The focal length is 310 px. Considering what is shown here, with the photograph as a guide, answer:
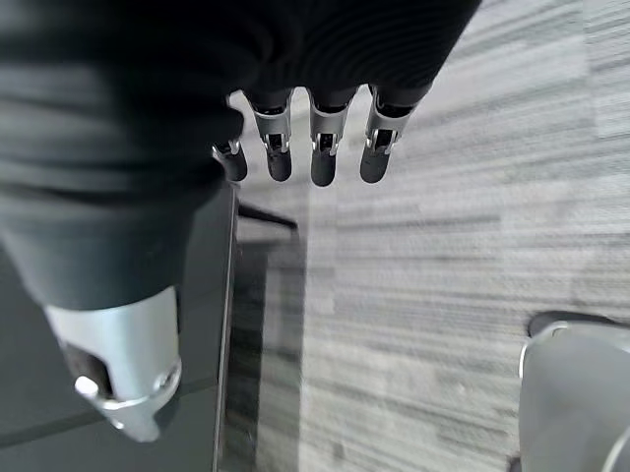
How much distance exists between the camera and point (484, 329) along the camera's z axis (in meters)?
0.54

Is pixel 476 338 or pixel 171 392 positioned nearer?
pixel 171 392

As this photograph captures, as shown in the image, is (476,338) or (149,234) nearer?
(149,234)

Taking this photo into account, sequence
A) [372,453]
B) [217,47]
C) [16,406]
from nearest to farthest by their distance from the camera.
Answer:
[217,47] → [16,406] → [372,453]

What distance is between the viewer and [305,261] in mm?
782

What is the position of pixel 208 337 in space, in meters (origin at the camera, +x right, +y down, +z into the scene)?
(-0.160, 0.150, 0.533)

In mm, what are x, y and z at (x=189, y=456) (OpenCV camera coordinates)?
(-179, 330, 497)

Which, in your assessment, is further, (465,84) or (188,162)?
(465,84)

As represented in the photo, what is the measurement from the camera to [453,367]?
1.818ft

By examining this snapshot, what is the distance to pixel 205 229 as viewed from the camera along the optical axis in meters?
0.54

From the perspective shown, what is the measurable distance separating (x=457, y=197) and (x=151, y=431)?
2.030ft

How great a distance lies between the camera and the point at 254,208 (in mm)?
707

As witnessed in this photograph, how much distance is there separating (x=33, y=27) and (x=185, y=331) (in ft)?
1.67

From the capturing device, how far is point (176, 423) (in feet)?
1.58

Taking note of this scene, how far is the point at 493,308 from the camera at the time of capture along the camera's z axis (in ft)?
1.76

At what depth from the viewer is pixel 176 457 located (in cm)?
48.0

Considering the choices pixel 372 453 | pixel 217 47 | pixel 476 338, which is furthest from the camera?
pixel 372 453

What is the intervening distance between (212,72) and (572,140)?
2.097 feet

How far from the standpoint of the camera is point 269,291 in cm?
84.5

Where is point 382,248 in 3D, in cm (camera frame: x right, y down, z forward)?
(17.3, -0.5, 65.9)

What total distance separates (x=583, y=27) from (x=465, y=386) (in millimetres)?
629

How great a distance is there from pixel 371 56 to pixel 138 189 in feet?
0.20

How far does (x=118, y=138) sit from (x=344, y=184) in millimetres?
710
